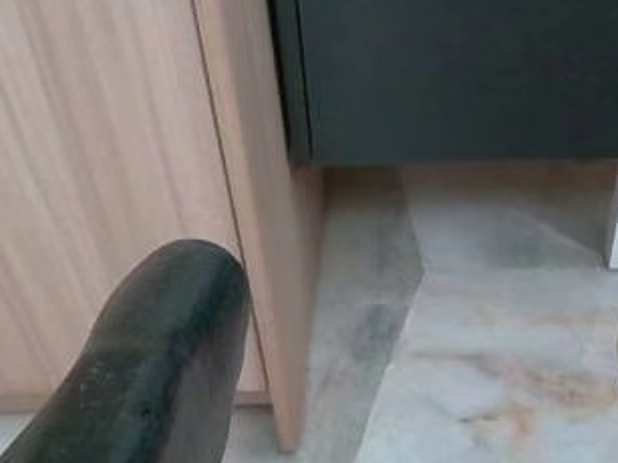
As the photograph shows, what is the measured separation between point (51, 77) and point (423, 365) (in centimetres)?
47.4

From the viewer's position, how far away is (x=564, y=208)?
1.014 m

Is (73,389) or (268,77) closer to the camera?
(73,389)

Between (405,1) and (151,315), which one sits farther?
(405,1)

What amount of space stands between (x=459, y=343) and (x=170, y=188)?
40.2cm

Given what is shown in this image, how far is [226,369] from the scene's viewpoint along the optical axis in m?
0.096

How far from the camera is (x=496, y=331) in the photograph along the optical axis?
86.3cm

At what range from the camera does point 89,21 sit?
50.8cm

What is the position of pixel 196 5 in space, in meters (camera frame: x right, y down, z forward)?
(-0.066, -0.133, 0.499)

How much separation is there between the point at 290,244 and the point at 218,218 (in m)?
0.163

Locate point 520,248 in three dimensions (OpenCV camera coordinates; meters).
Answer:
(0.253, 0.022, 0.964)

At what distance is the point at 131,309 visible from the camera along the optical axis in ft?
0.286

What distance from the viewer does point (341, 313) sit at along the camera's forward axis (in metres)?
0.904

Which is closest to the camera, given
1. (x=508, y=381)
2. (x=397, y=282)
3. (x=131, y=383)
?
(x=131, y=383)

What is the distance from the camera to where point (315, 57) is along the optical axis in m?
0.689

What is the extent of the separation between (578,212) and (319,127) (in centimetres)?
43.7

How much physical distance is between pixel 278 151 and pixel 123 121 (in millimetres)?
183

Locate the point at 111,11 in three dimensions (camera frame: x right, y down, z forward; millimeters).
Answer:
(-117, -130, 503)

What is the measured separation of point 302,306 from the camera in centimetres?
81.6

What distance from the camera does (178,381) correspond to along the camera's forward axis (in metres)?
0.074

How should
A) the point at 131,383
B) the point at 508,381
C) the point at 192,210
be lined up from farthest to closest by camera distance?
the point at 508,381 → the point at 192,210 → the point at 131,383

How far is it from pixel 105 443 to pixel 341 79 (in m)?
0.653

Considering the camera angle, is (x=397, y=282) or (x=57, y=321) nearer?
(x=57, y=321)
